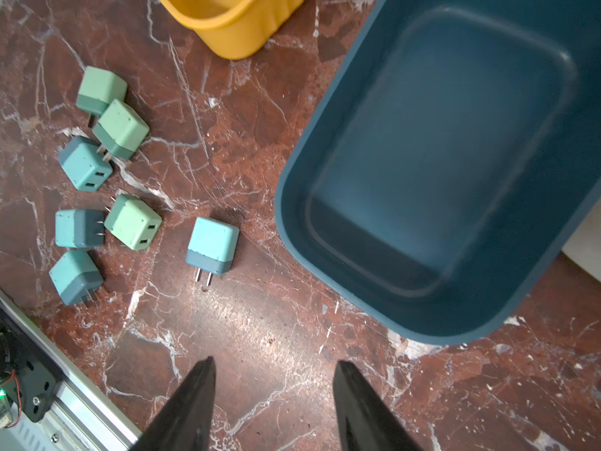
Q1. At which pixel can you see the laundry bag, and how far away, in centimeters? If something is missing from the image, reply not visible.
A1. not visible

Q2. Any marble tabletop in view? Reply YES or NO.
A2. YES

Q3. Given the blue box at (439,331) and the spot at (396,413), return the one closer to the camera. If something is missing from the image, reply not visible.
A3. the blue box at (439,331)

